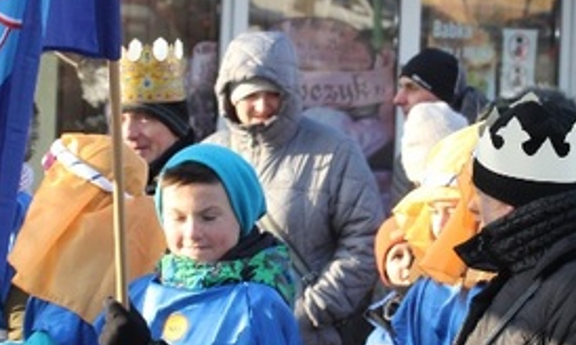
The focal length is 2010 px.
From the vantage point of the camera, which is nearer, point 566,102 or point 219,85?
point 566,102

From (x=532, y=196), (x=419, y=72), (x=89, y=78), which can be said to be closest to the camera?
(x=532, y=196)

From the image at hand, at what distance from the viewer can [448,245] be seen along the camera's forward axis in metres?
5.22

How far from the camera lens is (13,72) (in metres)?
4.91

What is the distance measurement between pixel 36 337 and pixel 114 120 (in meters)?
0.80

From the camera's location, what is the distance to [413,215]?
5580mm

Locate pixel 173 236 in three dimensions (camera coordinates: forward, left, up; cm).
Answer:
(535, 30, -17)

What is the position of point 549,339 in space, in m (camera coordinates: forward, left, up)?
(4.15, -0.54, -0.35)

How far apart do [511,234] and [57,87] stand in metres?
5.95

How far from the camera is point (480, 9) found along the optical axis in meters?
11.1

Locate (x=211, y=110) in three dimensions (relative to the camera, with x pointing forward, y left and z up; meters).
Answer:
(10.24, 0.39, 0.32)

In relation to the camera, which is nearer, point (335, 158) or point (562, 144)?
point (562, 144)

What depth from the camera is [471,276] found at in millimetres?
5374

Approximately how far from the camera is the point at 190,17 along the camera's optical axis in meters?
10.3

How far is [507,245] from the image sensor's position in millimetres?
4339

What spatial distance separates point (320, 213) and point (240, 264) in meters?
2.08

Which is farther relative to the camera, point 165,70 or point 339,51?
point 339,51

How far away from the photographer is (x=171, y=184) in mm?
5349

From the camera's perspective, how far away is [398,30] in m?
10.8

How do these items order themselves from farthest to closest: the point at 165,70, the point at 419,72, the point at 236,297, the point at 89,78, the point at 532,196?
the point at 89,78
the point at 419,72
the point at 165,70
the point at 236,297
the point at 532,196

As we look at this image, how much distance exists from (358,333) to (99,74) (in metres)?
2.25

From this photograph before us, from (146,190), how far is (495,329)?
2549 mm

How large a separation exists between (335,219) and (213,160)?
6.92ft
